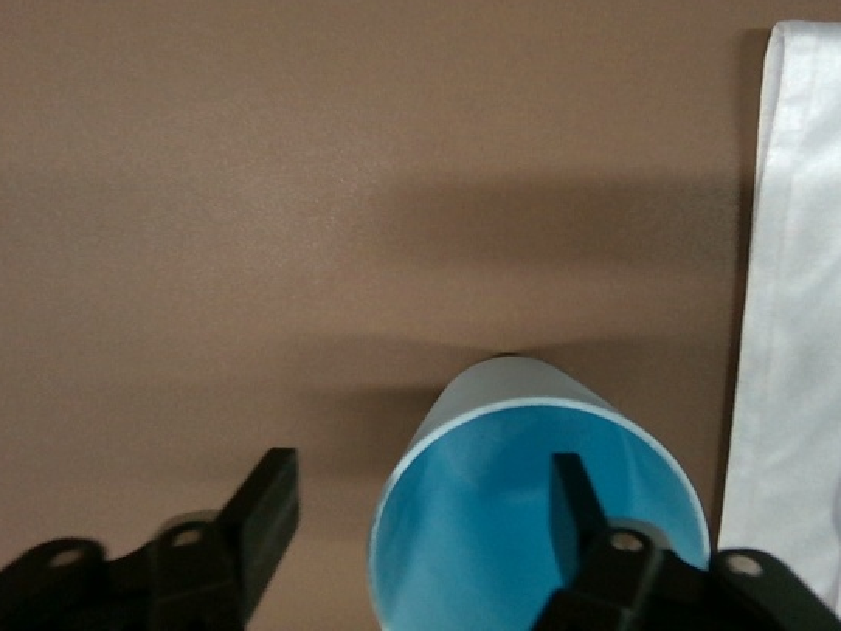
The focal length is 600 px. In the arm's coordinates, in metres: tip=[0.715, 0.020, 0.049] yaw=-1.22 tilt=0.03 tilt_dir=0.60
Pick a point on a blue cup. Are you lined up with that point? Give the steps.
Blue cup: at (461, 538)
Where the gripper would land: (433, 432)
Offset right in the picture ~ 0.009 m
Offset up in the picture ~ -0.027 m
Picture right, in the arm's axes = (cos(yaw), sin(yaw)) = (cos(-1.22), sin(-1.22)) = (0.344, -0.939)
Picture up, in the arm's axes = (-sin(yaw), cos(yaw)) = (0.939, 0.344)
Move = offset right * picture right + offset up * picture up = 0.009 * (0.344, -0.939) + (-0.027) * (0.939, 0.344) = (-0.022, -0.018) m
Target = tip + move = (0.715, 0.020) + (-0.022, -0.018) = (0.693, 0.002) m
Distance to move = sqrt((-0.022)**2 + (-0.018)**2) = 0.028 m
Lined up (within 0.02 m)? 0.028 >= 0.02, so no
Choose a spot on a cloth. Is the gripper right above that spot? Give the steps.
Cloth: at (840, 456)
Where the gripper would land: (433, 432)
Offset right in the picture ~ 0.145 m
Offset up in the picture ~ -0.011 m
Picture right, in the arm's axes = (cos(yaw), sin(yaw)) = (cos(-1.22), sin(-1.22)) = (0.344, -0.939)
Picture up, in the arm's axes = (-sin(yaw), cos(yaw)) = (0.939, 0.344)
Move = offset right * picture right + offset up * picture up = 0.145 * (0.344, -0.939) + (-0.011) * (0.939, 0.344) = (0.040, -0.140) m
Target = tip + move = (0.715, 0.020) + (0.040, -0.140) = (0.755, -0.120) m
Distance to move = sqrt(0.040**2 + (-0.140)**2) = 0.146 m
Lined up (within 0.02 m)? 0.146 >= 0.02, so no
